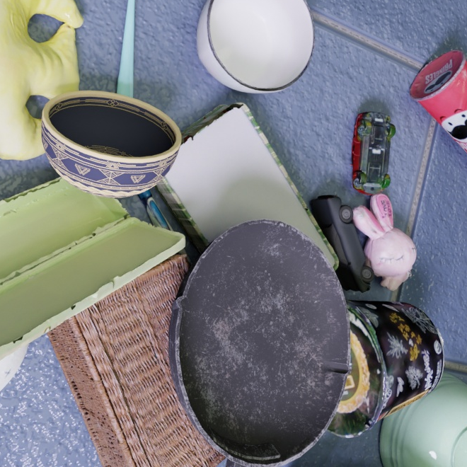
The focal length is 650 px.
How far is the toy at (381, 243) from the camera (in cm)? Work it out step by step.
Opposite edges: (354, 207), (398, 288)
True span ≈ 10.2 cm
Apparent span = √((398 − 354)² + (288 − 207)²) = 92 px
Depth = focal length × true span ÷ apparent span = 650 × 10.2 ÷ 92 = 72.1 cm
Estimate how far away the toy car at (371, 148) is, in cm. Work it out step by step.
Opposite edges: (377, 112), (369, 196)
True span ≈ 9.3 cm
Apparent span = √((377 − 369)² + (196 − 112)²) = 84 px
Depth = focal length × true span ÷ apparent span = 650 × 9.3 ÷ 84 = 72.0 cm
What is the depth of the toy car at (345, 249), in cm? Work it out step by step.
Opposite edges: (324, 195), (364, 292)
True span ≈ 11.2 cm
Apparent span = √((364 − 324)² + (292 − 195)²) = 105 px
Depth = focal length × true span ÷ apparent span = 650 × 11.2 ÷ 105 = 69.3 cm
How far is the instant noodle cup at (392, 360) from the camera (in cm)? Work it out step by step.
Opposite edges: (358, 300), (358, 436)
True span ≈ 13.9 cm
Apparent span = 436 − 300 = 136 px
Depth = focal length × true span ÷ apparent span = 650 × 13.9 ÷ 136 = 66.4 cm
